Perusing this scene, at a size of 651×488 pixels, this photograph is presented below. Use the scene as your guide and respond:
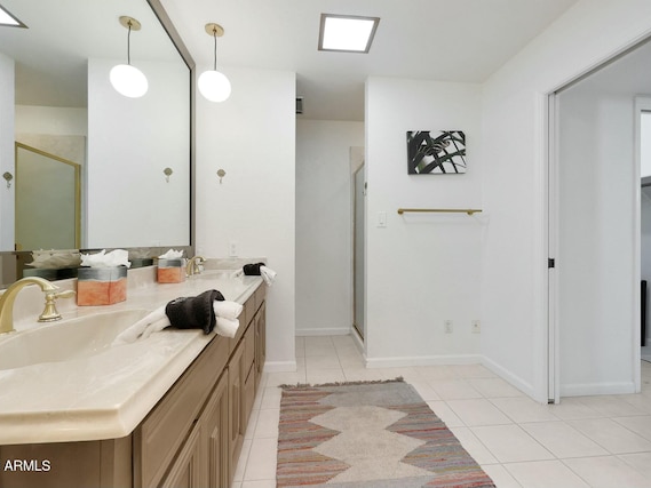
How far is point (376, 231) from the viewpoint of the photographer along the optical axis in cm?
254

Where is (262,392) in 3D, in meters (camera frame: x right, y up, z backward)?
(-0.43, -1.01, -2.13)

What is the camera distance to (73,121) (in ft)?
3.79

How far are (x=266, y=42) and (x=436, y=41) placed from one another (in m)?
1.17

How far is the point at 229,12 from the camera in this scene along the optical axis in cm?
185

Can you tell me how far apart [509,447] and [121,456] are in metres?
1.75

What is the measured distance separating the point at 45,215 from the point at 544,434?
2.43m

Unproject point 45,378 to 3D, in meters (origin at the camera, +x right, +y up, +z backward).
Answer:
(-0.46, -0.22, -0.52)

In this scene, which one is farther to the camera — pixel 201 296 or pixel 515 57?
pixel 515 57

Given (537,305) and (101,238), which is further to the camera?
(537,305)

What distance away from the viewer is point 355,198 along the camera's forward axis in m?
3.41

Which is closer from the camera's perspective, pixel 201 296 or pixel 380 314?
pixel 201 296

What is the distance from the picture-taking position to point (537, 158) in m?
1.98

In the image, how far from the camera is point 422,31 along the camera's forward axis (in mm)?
2004

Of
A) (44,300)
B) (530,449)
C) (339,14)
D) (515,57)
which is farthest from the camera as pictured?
(515,57)

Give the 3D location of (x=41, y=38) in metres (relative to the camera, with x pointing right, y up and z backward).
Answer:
(-0.91, 0.66, -1.02)

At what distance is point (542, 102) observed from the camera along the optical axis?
1.98m

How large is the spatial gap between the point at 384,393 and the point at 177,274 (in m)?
1.52

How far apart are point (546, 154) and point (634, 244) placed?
87 cm

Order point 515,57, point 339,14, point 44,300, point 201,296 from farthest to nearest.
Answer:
point 515,57, point 339,14, point 44,300, point 201,296

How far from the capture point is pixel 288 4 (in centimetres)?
178

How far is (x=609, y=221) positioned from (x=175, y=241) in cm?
293

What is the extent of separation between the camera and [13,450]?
458 millimetres
